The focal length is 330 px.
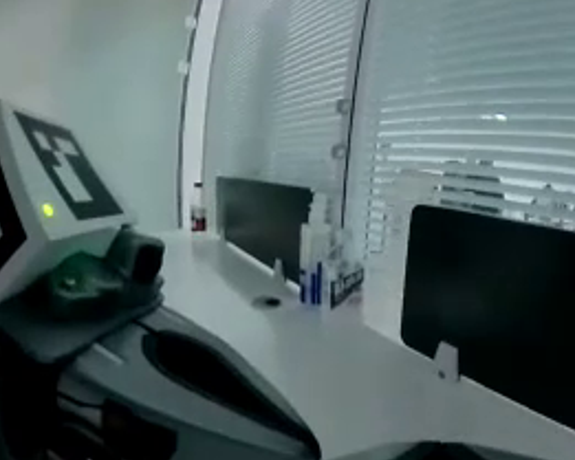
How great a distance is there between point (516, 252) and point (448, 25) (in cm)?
35.7

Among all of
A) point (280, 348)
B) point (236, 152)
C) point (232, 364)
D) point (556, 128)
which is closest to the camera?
point (232, 364)

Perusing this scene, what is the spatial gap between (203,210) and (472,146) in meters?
1.19

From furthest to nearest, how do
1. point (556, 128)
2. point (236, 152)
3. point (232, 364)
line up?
point (236, 152)
point (556, 128)
point (232, 364)

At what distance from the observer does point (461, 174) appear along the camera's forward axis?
0.41 metres

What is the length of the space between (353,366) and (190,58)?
231.9 cm

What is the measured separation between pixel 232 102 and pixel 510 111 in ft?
3.75

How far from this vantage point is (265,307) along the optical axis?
0.72 metres

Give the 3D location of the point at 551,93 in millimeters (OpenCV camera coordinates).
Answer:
(278, -172, 285)

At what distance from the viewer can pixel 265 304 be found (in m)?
0.73

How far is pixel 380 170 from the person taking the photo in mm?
571

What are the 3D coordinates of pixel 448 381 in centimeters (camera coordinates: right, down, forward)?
(20.9, 21.4, 39.4)

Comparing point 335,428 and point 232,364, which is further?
point 335,428

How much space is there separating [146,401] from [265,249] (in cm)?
85.3

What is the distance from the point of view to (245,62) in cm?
120.8

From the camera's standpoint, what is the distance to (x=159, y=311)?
182mm

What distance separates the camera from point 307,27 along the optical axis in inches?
32.09

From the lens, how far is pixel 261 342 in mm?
573

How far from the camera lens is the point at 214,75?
1585 millimetres

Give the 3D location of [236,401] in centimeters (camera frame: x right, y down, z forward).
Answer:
(-2.9, 8.0, 15.7)

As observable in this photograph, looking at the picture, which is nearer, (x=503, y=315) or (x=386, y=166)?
(x=503, y=315)

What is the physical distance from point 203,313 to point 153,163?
1.91 m

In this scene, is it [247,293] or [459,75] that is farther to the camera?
[247,293]
